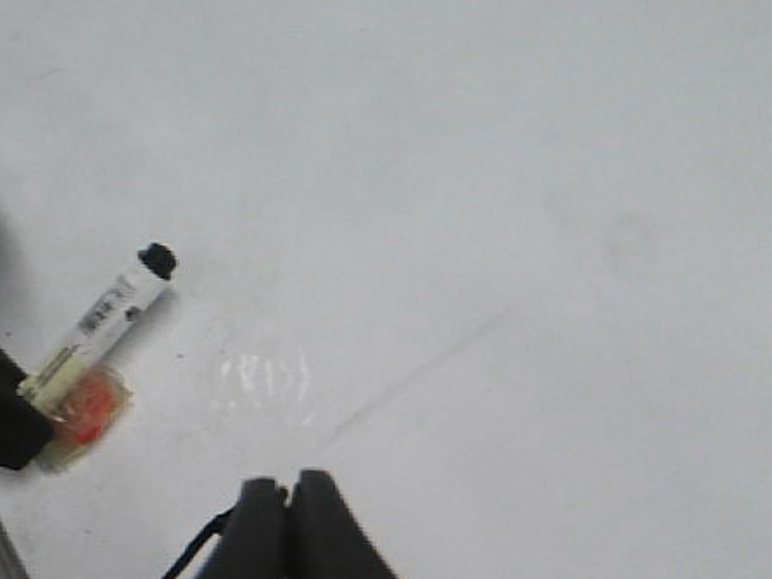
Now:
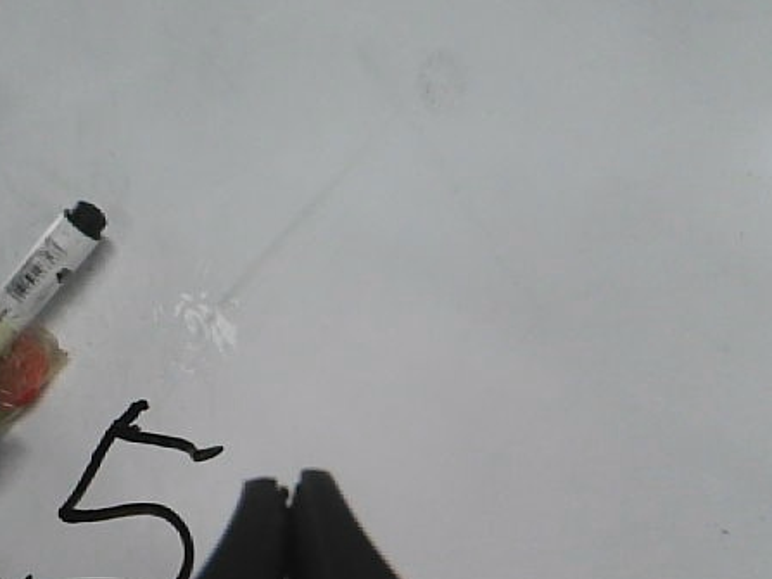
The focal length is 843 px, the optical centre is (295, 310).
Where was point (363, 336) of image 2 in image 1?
[497, 490]
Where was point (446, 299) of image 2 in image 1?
[594, 473]
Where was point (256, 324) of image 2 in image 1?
[384, 451]
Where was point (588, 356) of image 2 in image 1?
[744, 571]
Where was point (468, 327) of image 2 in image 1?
[615, 508]
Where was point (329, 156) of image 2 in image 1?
[488, 296]
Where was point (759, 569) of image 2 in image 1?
out of view
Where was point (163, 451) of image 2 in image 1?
hidden
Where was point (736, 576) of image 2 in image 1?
out of view
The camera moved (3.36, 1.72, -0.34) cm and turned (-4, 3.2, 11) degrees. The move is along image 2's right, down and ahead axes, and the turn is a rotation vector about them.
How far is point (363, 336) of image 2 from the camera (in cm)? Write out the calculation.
In image 1: (497, 490)
Lens distortion: small
With the camera's turn undone = (497, 490) rotated by (4, -3.2, -11) degrees = (470, 392)
Parallax in x = 470 − 363 = 107 px
Pixels from centre = 470 − 295 = 175 px
Depth = (focal length × move right − pixels from centre × move ahead) ÷ parallax = (843 × 3.36 − 175 × (-0.34)) ÷ 107 = (2832.48 − (-59.5)) ÷ 107 = 2891.98 ÷ 107 = 27.0 cm
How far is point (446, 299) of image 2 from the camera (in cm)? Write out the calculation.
In image 1: (594, 473)
Lens distortion: small
With the camera's turn undone = (594, 473) rotated by (4, -3.2, -11) degrees = (559, 357)
Parallax in x = 559 − 446 = 113 px
Pixels from centre = 559 − 295 = 264 px
Depth = (focal length × move right − pixels from centre × move ahead) ÷ parallax = (843 × 3.36 − 264 × (-0.34)) ÷ 113 = (2832.48 − (-89.76)) ÷ 113 = 2922.24 ÷ 113 = 25.9 cm
